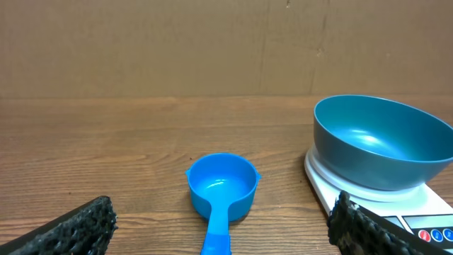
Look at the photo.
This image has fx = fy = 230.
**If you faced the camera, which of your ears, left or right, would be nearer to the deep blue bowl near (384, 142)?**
Left

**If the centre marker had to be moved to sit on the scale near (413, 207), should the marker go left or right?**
Right

